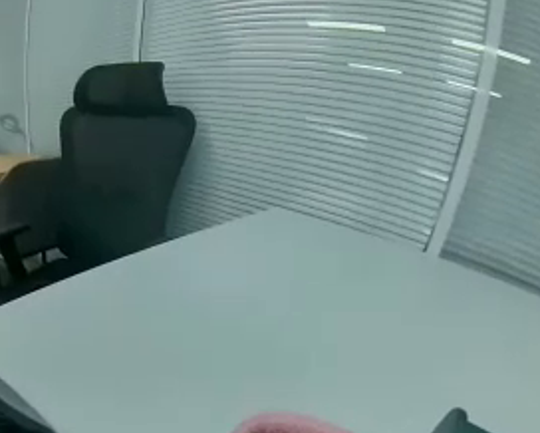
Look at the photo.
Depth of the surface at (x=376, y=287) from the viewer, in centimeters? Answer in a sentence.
Along the camera's viewing axis, the surface at (x=376, y=287) is 46.3 cm out.

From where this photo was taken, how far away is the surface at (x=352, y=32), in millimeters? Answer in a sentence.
Looking through the camera, the surface at (x=352, y=32) is about 706 mm away.

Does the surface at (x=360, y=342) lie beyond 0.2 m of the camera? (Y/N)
Y

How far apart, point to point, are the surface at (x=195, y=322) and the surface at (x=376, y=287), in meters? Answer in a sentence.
The surface at (x=195, y=322) and the surface at (x=376, y=287) are 0.300 m apart.

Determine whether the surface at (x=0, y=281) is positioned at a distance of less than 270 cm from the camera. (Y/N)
Y

